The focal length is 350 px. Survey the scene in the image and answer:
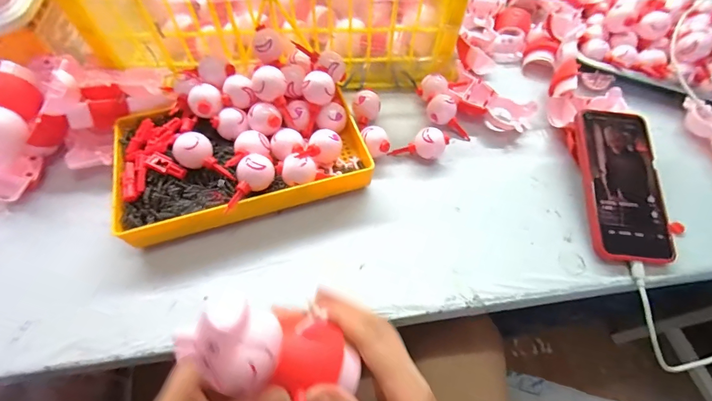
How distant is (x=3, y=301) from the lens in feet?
1.028

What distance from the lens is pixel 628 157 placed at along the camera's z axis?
366 mm

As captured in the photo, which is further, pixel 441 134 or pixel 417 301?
pixel 441 134

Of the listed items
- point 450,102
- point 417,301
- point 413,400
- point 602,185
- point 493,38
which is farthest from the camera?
point 493,38

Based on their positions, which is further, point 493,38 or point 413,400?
point 493,38

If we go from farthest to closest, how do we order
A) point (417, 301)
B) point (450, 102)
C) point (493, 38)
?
point (493, 38), point (450, 102), point (417, 301)

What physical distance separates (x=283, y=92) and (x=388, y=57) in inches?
6.00

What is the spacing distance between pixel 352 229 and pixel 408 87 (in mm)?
220

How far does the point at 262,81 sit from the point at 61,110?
0.684 ft

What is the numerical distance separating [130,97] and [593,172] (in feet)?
1.635

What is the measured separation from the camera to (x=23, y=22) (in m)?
0.367

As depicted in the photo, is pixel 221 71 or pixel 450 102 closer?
pixel 221 71

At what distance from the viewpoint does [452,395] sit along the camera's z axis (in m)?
0.407

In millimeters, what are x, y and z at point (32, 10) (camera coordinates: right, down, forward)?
(-346, -202, 371)

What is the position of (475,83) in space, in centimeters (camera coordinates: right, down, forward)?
(15.1, -14.8, 43.8)

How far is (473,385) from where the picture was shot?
1.374 ft

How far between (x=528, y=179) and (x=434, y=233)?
5.22 inches

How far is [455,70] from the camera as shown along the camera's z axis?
1.491 ft

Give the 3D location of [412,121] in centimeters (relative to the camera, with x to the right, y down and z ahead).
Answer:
(7.0, -9.7, 43.0)

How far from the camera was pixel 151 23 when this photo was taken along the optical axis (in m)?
0.380

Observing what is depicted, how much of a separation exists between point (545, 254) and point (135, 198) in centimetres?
39.9

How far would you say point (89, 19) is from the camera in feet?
1.231

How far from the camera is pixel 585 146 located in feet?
1.198
